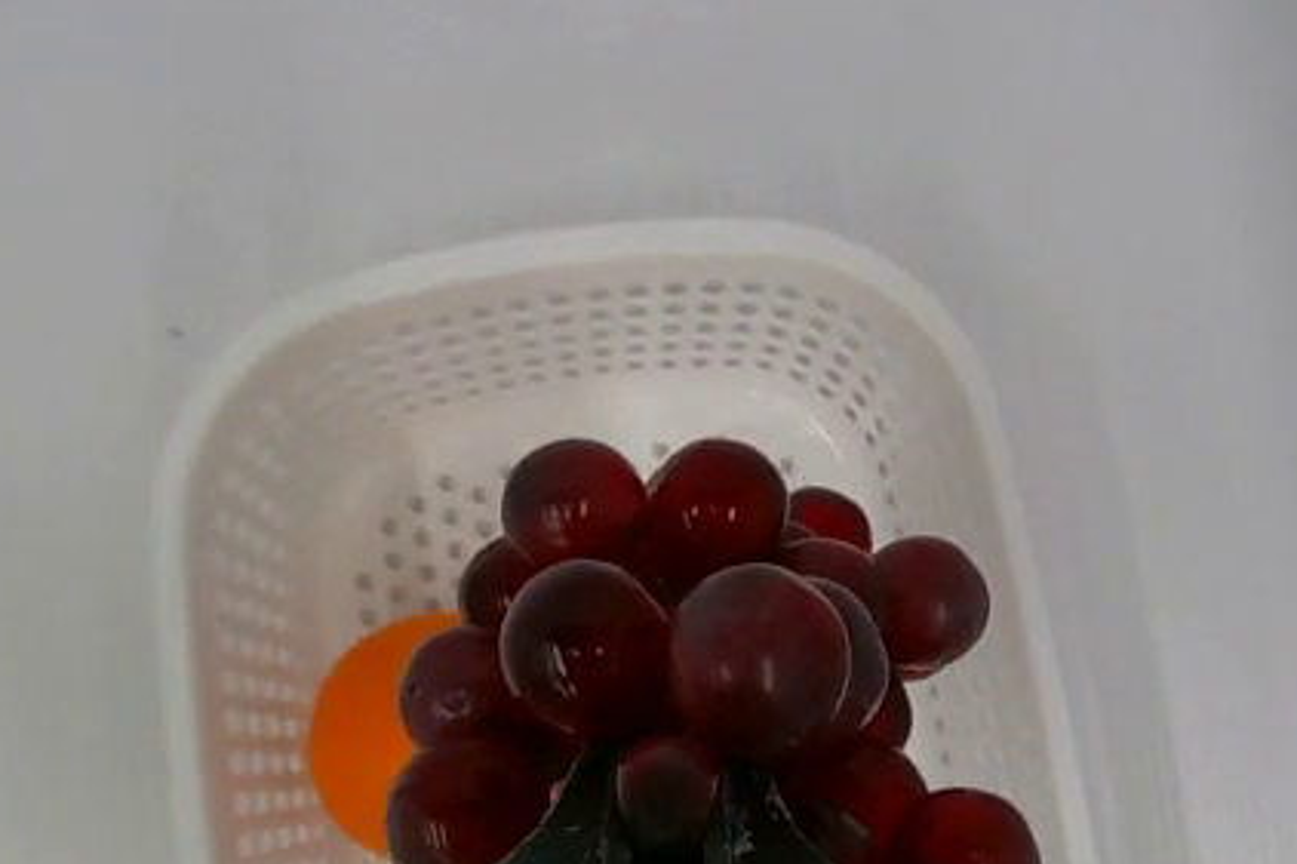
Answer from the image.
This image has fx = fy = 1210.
- Is the white basket at 333,468 or the small dark round fruit at 757,641 the nearer one?
- the small dark round fruit
- Measure the width of the small dark round fruit at 757,641 from the image.
- around 2 centimetres
- Between the small dark round fruit at 757,641 and the white basket at 333,468, how far is it?
- around 30 centimetres
